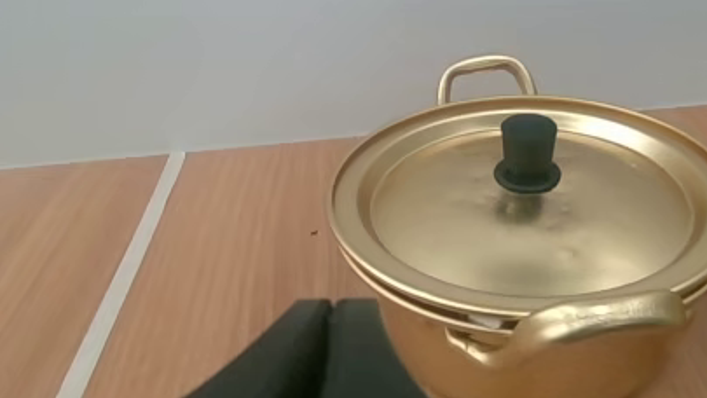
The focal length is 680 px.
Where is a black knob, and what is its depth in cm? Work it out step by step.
Pixel: (528, 168)
Endpoints: (527, 114), (527, 192)
Size in pixels = 192 - 114 = 78 px
Real size ≈ 3.3 cm
Depth = focal length × real size / size in pixels = 680 × 3.3 / 78 = 28.8 cm
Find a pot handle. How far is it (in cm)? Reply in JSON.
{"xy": [566, 323], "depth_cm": 20.3}
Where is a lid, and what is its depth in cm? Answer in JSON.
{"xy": [522, 203], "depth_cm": 27.7}
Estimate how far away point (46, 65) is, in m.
0.462
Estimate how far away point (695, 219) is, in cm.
26.9
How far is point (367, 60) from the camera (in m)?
0.474
